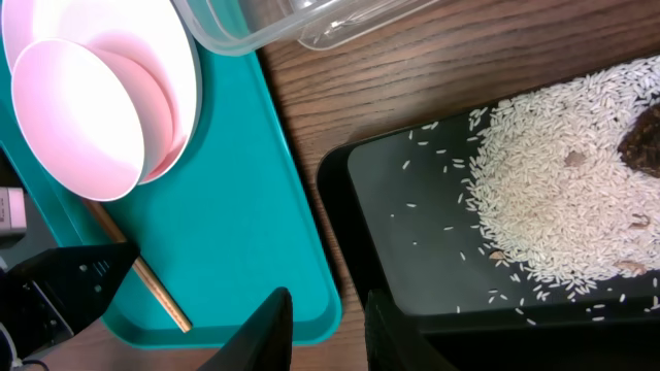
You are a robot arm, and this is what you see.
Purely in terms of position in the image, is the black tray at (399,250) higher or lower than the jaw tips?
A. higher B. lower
A. higher
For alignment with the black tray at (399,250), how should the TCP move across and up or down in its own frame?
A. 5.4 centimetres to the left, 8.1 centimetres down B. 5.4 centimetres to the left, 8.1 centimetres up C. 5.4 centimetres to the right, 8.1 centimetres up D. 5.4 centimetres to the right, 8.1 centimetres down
D. 5.4 centimetres to the right, 8.1 centimetres down
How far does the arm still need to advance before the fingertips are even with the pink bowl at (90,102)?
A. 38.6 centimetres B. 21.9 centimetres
B. 21.9 centimetres
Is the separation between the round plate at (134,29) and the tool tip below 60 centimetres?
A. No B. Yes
B. Yes
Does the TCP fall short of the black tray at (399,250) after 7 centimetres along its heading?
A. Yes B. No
A. Yes
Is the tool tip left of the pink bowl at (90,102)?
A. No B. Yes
A. No
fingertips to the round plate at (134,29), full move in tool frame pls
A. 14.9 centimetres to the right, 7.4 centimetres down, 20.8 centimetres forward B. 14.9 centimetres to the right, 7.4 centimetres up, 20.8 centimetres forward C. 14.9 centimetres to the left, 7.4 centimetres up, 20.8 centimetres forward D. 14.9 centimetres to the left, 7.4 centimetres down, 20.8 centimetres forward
C. 14.9 centimetres to the left, 7.4 centimetres up, 20.8 centimetres forward
